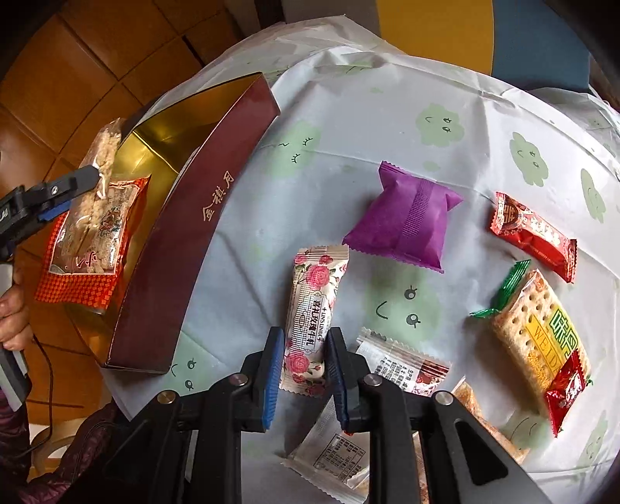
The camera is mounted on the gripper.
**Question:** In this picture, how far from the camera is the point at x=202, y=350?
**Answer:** 14.2 centimeters.

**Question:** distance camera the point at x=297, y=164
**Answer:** 17.2 centimeters.

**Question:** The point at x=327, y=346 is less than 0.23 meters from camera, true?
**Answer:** Yes.

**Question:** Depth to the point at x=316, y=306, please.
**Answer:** 11.7 centimeters.

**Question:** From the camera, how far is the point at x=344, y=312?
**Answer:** 12.7 centimeters.

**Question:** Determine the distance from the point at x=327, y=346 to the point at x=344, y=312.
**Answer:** 2.5 centimeters.

